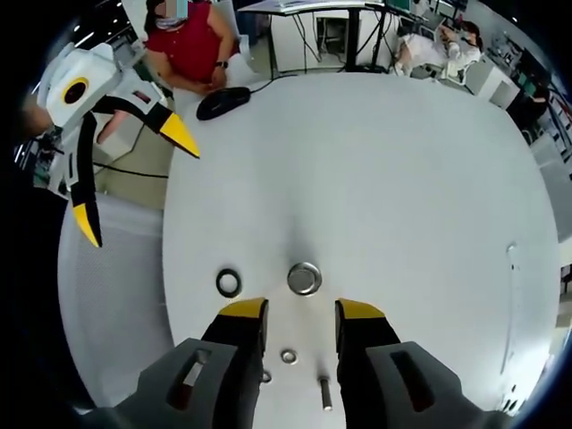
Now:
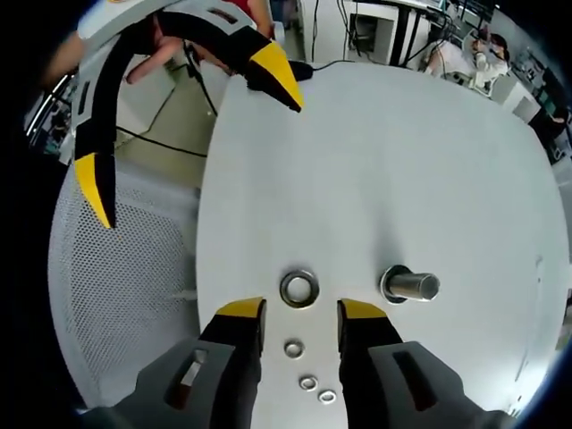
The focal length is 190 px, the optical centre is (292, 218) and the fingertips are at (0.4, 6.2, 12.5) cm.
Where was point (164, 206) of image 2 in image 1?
[135, 226]
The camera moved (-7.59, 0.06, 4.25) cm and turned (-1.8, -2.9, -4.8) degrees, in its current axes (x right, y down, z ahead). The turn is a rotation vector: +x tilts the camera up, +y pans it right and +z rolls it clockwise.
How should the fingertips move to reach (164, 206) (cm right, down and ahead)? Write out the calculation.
Match in image 1: (135, 226)
Lens distortion: too large to triangulate
Depth by eye ≈ 18.1 cm
Right of the camera ≈ -14.8 cm
Down from the camera ≈ -1.5 cm
Offset = (right, down, depth) - fingertips = (-14.8, -1.5, 18.1) - (0.4, 6.2, 12.5) = (-15.2, -7.7, 5.6) cm
If I closed now, would that point be between the fingertips? no
